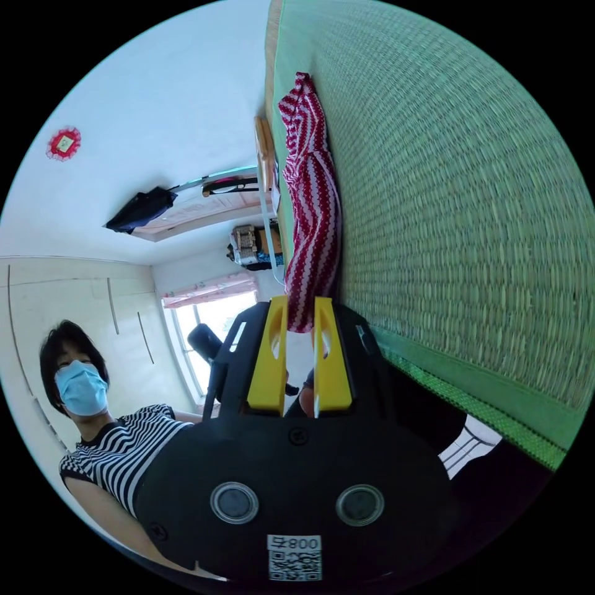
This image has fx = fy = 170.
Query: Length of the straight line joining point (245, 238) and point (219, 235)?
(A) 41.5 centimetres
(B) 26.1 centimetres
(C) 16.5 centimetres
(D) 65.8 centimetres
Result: (D) 65.8 centimetres
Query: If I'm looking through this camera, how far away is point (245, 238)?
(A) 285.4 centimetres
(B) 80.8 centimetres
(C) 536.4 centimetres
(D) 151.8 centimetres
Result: (A) 285.4 centimetres
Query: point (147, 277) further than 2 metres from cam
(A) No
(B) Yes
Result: (B) Yes
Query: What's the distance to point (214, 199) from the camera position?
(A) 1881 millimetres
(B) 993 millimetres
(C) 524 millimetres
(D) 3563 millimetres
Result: (A) 1881 millimetres
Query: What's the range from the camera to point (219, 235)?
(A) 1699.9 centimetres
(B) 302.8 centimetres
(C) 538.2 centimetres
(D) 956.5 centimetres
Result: (B) 302.8 centimetres
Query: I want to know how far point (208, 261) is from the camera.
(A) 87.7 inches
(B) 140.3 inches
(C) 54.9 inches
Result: (B) 140.3 inches
